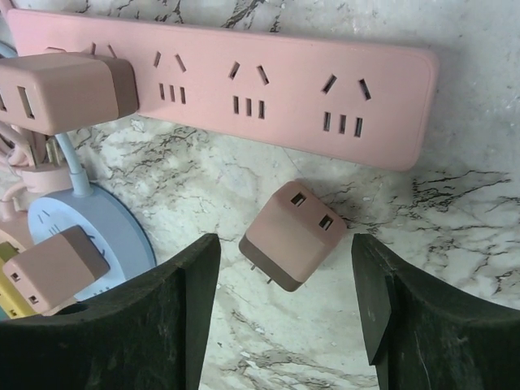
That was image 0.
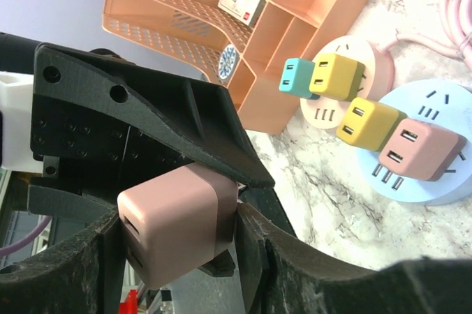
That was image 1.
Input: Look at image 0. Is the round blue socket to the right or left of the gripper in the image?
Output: Left
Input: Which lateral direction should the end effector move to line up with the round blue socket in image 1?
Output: Right
